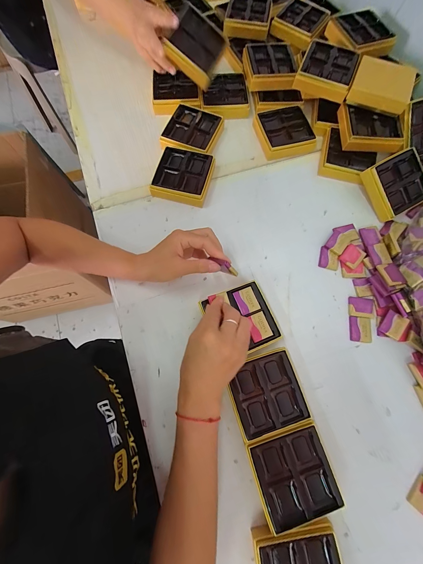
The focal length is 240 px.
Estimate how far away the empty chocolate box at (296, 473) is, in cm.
31.2
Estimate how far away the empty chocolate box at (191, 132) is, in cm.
47.6
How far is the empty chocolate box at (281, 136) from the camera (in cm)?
47.9
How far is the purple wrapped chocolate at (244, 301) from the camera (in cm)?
36.6
